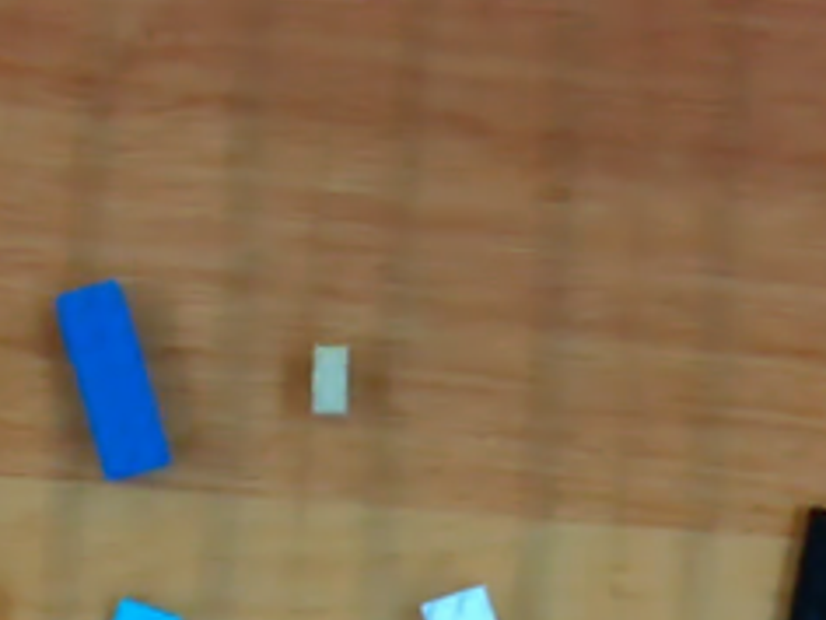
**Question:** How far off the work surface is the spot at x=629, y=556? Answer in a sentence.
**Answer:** Relative to the work surface, the height of the spot at x=629, y=556 is 0.0 cm.

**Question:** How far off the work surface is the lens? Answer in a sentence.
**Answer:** The camera is 39.8 cm above the work surface.

